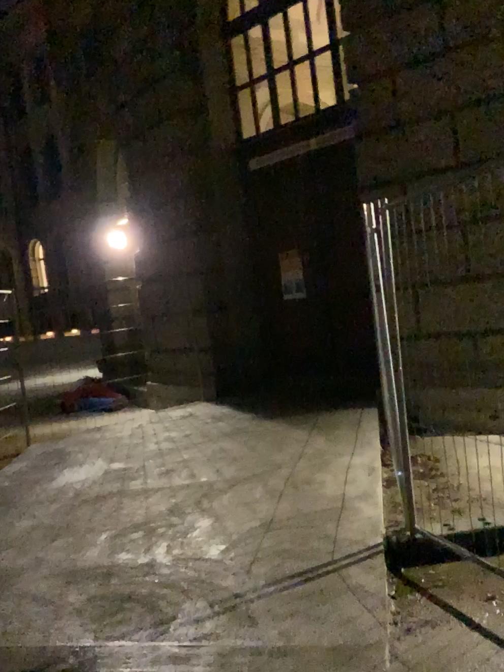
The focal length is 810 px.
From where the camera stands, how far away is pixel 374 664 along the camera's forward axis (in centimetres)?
318

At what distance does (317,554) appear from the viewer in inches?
174

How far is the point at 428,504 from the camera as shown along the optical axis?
4.40 m

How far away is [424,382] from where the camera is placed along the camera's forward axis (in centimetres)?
421

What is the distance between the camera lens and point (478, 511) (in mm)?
3787

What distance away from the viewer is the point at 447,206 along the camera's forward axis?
3811mm

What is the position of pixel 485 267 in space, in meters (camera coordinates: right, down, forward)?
(1.01, -0.30, 3.53)

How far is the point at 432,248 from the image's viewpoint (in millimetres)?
3996

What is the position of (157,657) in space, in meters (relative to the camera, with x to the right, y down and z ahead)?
(-0.40, 1.36, 3.43)

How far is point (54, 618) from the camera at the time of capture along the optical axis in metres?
3.93

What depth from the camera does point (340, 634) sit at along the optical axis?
11.4 ft
